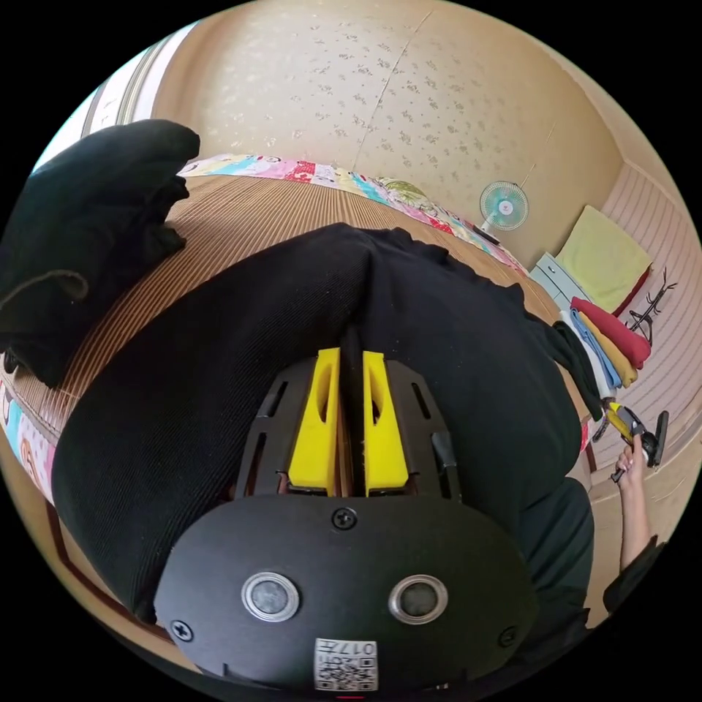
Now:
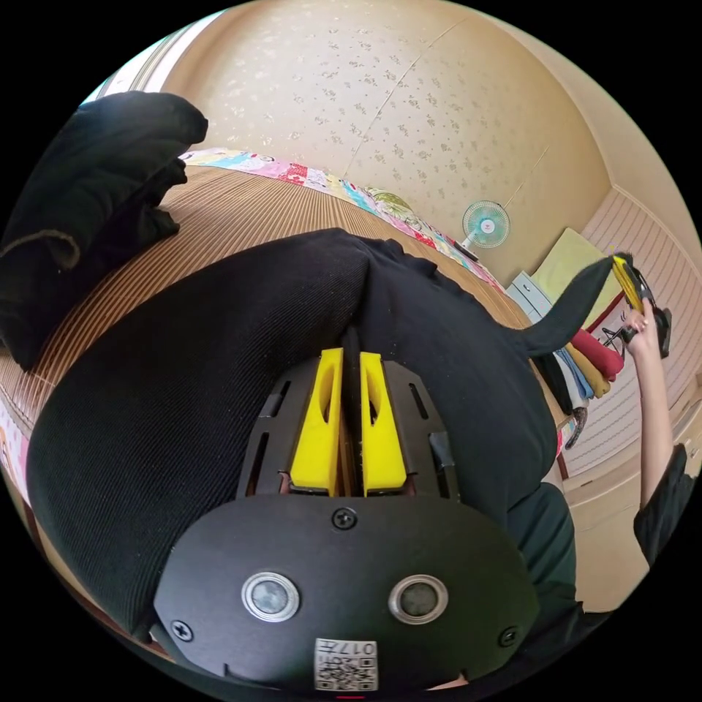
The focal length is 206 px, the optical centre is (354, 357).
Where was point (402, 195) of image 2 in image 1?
[415, 182]
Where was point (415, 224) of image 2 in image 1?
[431, 211]
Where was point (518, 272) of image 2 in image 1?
[541, 253]
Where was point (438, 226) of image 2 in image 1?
[455, 210]
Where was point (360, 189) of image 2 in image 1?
[371, 179]
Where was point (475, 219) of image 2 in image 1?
[492, 201]
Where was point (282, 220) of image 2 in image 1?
[287, 221]
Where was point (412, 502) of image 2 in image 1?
on the gripper
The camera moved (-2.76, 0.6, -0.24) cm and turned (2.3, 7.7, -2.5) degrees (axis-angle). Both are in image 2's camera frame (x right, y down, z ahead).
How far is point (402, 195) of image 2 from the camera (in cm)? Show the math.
In image 1: (415, 182)
Lens distortion: too large to triangulate
Depth ≈ 142.1 cm
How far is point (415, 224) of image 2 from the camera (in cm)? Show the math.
In image 1: (431, 211)
Lens distortion: too large to triangulate
Depth ≈ 121.4 cm
